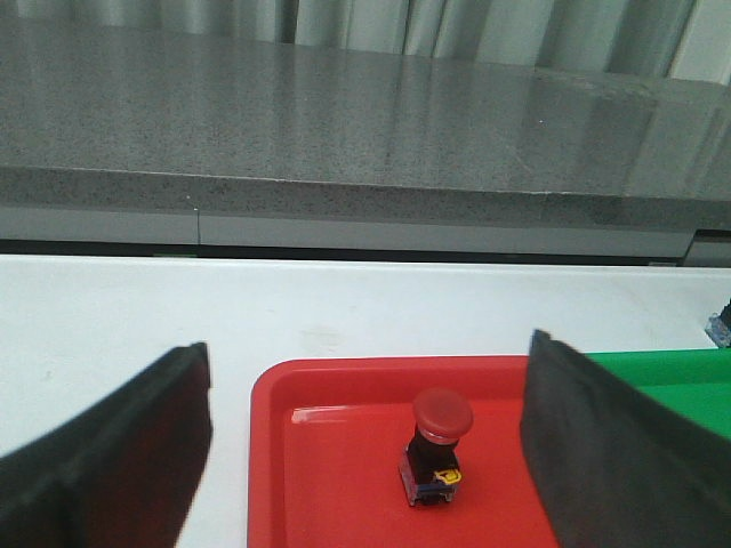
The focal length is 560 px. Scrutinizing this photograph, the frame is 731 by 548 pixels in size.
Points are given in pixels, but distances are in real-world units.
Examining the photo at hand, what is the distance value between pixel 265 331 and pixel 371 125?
0.347 metres

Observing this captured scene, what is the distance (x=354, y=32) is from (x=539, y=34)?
376mm

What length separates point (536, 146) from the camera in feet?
2.509

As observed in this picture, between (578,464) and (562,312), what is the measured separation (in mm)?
550

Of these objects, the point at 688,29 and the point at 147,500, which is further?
the point at 688,29

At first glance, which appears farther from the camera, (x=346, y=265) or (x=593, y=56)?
(x=593, y=56)

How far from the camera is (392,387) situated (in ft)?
1.494

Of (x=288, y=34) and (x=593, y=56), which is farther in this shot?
(x=593, y=56)

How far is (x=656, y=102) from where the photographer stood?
110.6cm

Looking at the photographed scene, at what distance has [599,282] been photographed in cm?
67.6

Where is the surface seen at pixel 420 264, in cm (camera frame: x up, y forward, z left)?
(-1.6, 65.1, -6.3)

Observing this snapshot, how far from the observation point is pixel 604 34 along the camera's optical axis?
1.174 m

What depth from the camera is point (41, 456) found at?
0.070m

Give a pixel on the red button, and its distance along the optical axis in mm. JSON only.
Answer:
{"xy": [440, 449], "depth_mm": 359}

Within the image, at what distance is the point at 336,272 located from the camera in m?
0.614

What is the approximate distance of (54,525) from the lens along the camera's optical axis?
0.060 meters

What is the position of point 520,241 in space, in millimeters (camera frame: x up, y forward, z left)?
(11, 666, -182)

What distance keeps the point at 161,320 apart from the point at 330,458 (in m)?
0.209
